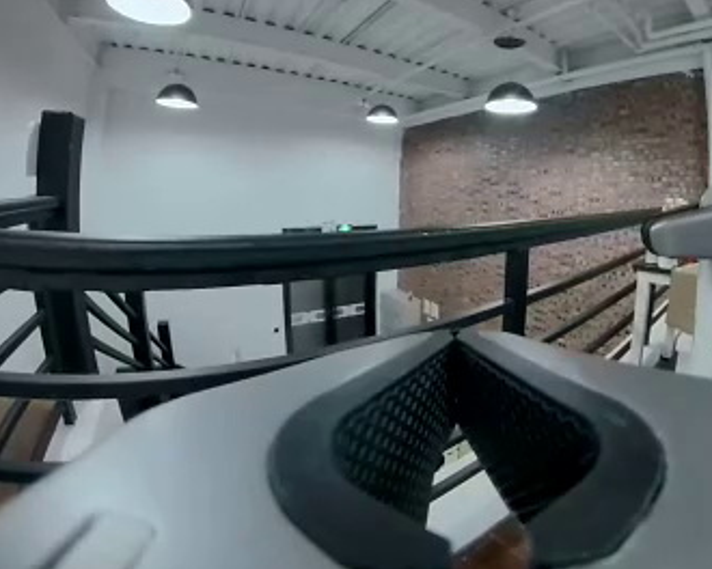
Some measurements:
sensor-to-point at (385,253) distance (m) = 0.64
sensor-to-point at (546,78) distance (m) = 3.18
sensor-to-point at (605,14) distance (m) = 1.57
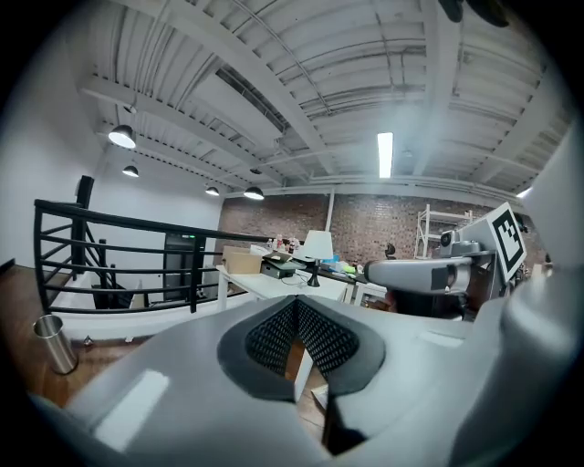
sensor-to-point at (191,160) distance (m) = 3.58
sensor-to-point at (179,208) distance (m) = 4.89
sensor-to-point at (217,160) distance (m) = 3.84
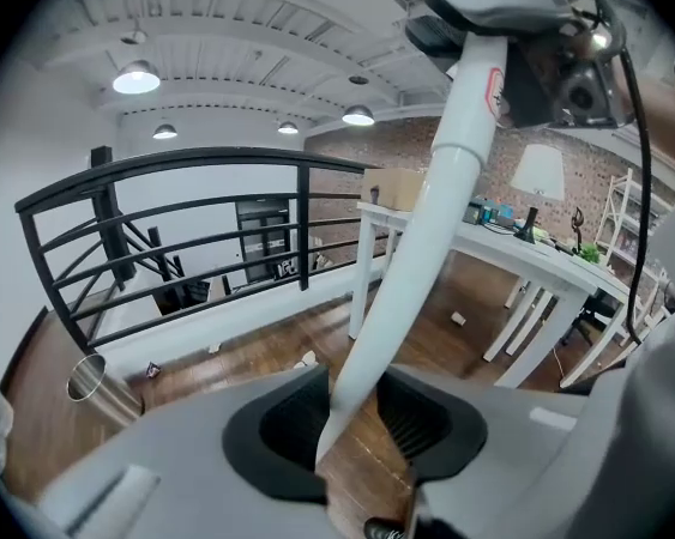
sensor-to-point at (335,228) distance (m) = 5.67
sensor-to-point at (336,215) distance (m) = 5.51
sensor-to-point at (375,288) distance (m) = 1.60
